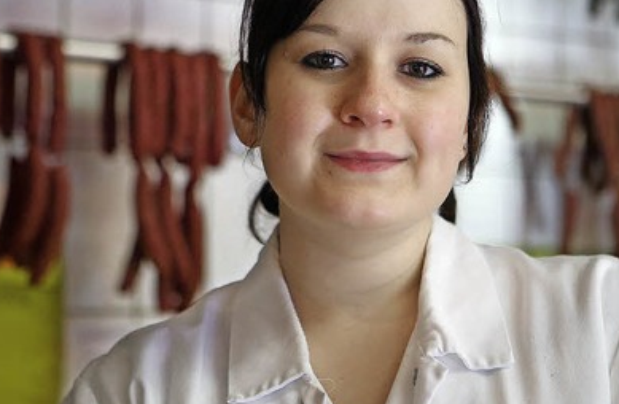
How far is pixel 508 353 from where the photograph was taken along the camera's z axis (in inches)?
54.3

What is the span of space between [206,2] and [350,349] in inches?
73.2

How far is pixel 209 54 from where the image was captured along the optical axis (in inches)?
105

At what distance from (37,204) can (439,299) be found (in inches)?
50.6

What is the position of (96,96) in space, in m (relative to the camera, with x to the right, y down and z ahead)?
(-0.52, -0.26, 2.97)

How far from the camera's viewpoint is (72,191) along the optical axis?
9.65 feet

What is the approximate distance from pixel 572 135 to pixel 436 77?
1937 mm

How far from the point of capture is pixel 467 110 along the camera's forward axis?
1.34m

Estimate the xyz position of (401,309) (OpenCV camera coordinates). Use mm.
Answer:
(109, 127, 1439)

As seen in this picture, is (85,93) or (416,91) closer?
(416,91)

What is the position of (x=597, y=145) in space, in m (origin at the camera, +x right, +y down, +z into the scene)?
(0.75, -0.15, 3.16)

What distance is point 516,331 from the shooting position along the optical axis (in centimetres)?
142

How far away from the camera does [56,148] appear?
253 cm

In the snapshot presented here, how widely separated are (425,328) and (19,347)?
5.53ft

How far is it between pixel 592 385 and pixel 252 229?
504 mm

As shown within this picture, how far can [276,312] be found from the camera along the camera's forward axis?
1461mm

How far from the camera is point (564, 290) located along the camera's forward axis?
4.59 feet

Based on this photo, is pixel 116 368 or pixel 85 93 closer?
pixel 116 368

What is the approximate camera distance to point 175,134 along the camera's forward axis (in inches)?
103

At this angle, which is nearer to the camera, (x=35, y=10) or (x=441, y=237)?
(x=441, y=237)

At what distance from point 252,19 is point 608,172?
76.6 inches

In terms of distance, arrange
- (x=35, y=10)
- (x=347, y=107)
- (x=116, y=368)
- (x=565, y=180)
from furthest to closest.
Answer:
(x=565, y=180) → (x=35, y=10) → (x=116, y=368) → (x=347, y=107)

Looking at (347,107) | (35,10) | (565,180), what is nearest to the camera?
(347,107)
